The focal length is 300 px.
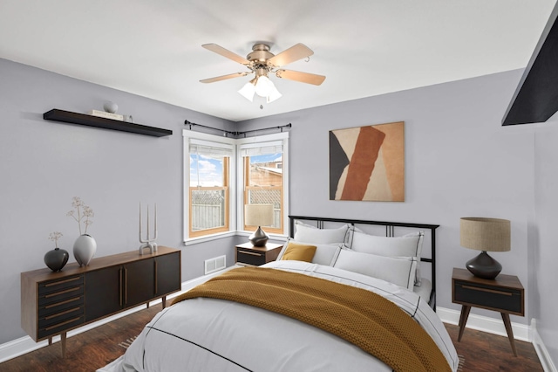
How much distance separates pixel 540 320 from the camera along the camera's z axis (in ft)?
8.61

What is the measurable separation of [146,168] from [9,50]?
5.62ft

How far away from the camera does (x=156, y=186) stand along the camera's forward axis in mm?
3959

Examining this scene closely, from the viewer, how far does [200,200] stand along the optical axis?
467 centimetres

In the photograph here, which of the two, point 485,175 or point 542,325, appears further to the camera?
point 485,175

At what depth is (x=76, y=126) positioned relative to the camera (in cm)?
316

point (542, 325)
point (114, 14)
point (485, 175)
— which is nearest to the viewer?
point (114, 14)

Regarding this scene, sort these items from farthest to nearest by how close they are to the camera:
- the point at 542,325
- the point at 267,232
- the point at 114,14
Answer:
the point at 267,232 > the point at 542,325 > the point at 114,14

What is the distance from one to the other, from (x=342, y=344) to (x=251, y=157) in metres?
3.81

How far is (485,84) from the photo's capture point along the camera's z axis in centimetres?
311

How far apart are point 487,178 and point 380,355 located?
2.45 m

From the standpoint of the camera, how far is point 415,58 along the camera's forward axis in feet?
8.88

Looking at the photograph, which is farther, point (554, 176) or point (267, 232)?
point (267, 232)

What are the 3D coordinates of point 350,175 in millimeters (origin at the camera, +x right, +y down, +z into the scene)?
(954, -135, 3979)

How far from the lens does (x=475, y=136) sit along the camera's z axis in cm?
316

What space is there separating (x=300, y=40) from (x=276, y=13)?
0.42 metres

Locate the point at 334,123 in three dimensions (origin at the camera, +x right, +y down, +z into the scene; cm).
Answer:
(78, -87, 415)

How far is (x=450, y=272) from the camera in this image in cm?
330

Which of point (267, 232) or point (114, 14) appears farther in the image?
point (267, 232)

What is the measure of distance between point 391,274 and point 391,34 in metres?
2.10

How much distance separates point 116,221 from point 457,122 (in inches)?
160

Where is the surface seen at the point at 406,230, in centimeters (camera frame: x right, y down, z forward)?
(154, 53, 358)

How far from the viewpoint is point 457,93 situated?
3258 millimetres
